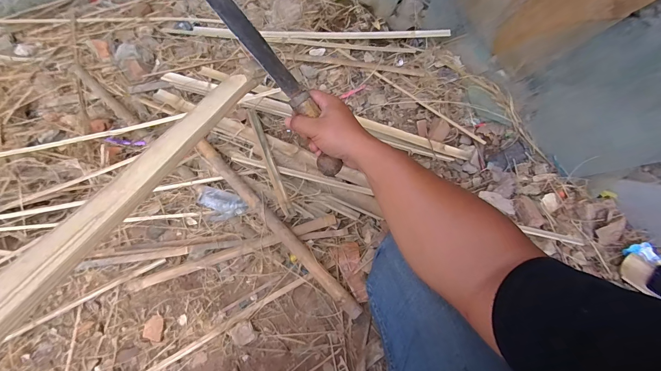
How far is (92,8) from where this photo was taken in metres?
1.117

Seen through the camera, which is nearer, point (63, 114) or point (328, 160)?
point (328, 160)

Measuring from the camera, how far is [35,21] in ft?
3.534

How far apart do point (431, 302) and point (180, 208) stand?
713mm

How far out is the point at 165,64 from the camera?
1038mm

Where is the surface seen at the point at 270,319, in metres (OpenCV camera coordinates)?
(-0.143, 0.322, 0.738)

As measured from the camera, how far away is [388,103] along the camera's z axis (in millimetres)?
1008

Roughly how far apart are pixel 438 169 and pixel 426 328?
0.635m

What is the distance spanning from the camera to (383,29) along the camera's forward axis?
3.780 ft

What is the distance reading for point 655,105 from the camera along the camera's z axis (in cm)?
72.1

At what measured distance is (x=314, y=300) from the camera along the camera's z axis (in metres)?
0.767

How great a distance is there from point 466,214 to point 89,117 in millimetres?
1077

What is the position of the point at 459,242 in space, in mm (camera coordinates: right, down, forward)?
(138, 60, 326)

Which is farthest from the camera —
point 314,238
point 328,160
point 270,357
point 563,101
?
point 563,101

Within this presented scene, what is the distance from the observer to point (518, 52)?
0.943 meters

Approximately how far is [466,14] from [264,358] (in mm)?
1177

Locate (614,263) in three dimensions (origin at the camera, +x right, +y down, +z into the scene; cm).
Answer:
(73.8, 20.3, 79.6)

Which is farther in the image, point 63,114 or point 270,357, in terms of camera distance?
point 63,114

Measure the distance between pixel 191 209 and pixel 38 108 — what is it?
0.580 m

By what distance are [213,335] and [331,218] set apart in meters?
0.392

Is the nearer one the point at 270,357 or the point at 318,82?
the point at 270,357

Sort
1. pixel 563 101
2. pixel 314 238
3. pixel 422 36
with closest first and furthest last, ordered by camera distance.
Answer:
pixel 314 238 → pixel 563 101 → pixel 422 36

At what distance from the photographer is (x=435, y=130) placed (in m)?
0.981
